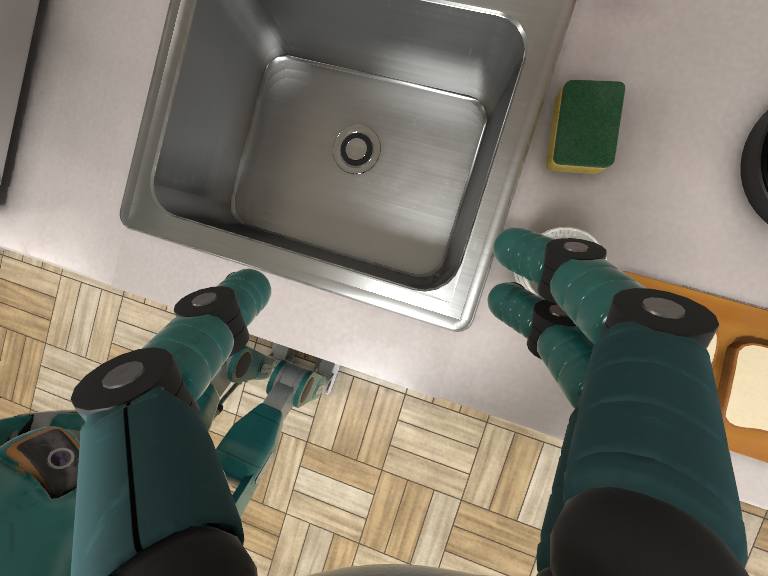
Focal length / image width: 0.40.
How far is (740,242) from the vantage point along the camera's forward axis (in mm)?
382

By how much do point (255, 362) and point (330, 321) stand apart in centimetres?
67.1

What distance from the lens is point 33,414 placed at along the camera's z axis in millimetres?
449

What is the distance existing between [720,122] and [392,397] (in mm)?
1177

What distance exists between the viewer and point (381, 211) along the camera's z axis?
0.607 metres

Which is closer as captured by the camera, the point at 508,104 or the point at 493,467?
the point at 508,104

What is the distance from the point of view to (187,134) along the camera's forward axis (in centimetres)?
51.1

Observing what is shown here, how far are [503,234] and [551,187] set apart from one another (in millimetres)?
352

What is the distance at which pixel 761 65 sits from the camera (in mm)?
374

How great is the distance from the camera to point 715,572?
1.23 inches

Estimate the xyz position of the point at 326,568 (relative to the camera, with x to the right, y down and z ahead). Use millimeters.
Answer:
(-241, 1177, 1365)

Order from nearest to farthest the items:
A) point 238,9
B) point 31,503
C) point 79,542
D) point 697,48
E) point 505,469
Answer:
1. point 79,542
2. point 31,503
3. point 697,48
4. point 238,9
5. point 505,469

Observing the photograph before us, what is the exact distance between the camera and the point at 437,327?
43.1 centimetres

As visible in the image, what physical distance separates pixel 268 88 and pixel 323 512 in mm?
1512

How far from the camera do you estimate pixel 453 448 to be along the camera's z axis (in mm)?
1280

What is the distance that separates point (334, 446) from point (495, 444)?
0.644m

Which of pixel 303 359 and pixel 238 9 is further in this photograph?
pixel 303 359

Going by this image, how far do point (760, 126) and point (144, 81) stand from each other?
0.790m

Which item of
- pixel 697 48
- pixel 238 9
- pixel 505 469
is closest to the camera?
pixel 697 48

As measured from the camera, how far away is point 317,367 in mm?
1301

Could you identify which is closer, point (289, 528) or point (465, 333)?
point (465, 333)

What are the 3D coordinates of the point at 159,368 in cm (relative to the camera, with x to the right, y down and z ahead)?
(-5.3, 1.9, 7.7)

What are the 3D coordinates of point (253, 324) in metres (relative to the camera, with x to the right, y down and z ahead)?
(-0.187, 0.052, 0.465)
